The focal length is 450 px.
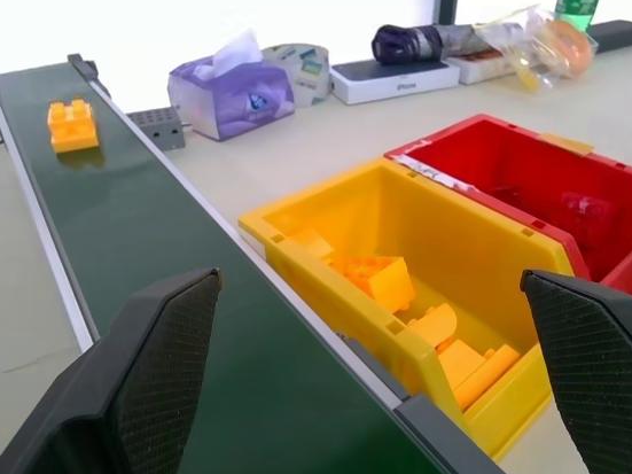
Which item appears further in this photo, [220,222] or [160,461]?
[220,222]

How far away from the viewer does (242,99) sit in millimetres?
517

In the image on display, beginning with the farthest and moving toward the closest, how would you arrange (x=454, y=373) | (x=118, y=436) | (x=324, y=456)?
(x=454, y=373), (x=324, y=456), (x=118, y=436)

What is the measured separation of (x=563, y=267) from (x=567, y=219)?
0.081 meters

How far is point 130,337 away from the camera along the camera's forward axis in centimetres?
6.8

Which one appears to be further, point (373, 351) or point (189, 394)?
point (373, 351)

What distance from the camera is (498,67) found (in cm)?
64.5

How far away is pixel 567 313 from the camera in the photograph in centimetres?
8.4

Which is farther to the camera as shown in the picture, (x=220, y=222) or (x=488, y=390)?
(x=220, y=222)

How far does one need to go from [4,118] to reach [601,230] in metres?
0.487

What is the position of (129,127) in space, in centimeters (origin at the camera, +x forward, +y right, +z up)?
(38.1, -15.4, 9.0)

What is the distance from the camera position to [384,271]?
0.885 feet

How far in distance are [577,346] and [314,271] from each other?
0.491 ft

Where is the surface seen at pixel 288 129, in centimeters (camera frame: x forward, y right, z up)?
(54.5, -3.2, 12.8)

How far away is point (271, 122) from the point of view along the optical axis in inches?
21.95

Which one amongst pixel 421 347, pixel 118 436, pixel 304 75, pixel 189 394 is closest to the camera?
pixel 118 436

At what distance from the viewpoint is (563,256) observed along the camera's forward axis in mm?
233

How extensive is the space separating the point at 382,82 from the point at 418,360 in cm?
49.3

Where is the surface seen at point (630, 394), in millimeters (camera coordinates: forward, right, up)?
(65, 47, -23)

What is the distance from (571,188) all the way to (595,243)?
0.175 feet

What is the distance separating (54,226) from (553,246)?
0.915 ft

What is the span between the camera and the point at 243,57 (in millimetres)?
537

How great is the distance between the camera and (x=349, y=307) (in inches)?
8.02
